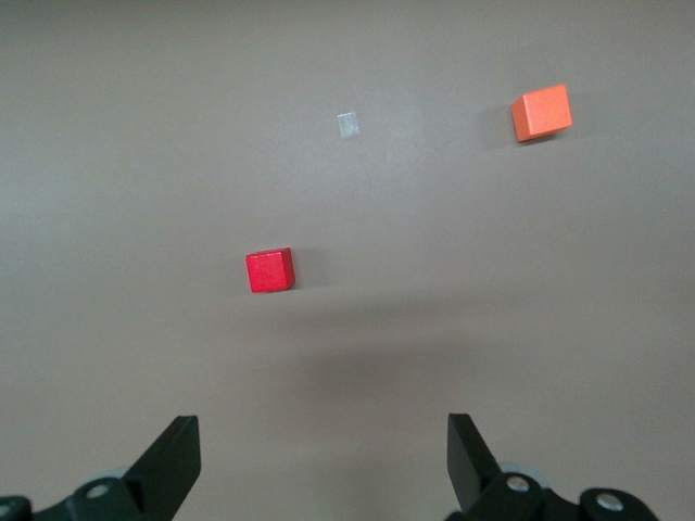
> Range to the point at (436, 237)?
Approx. 55.6 cm.
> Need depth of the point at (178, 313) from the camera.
Approx. 59.4 cm.
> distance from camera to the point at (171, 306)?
Approx. 59.3 cm.
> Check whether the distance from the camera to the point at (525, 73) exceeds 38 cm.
Yes.
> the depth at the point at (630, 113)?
Approx. 52.0 cm.
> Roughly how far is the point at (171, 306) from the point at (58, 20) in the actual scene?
Approx. 40.8 cm.
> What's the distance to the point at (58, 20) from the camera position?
Approx. 55.5 cm.
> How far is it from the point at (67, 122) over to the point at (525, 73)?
Approx. 60.9 cm.
